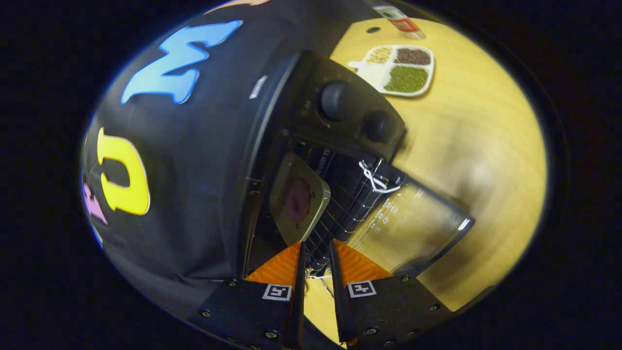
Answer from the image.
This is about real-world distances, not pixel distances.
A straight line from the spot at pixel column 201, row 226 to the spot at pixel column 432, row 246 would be 58.3 centimetres long.
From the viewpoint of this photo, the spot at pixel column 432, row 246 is 15.1 centimetres away.
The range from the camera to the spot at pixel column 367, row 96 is 12.1 centimetres.
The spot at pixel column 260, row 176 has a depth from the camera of 11.5 centimetres.
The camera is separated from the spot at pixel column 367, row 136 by 15.0 centimetres.
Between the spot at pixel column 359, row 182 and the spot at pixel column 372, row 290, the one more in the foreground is the spot at pixel column 372, row 290.
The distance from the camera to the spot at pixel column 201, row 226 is 38.6 centimetres.
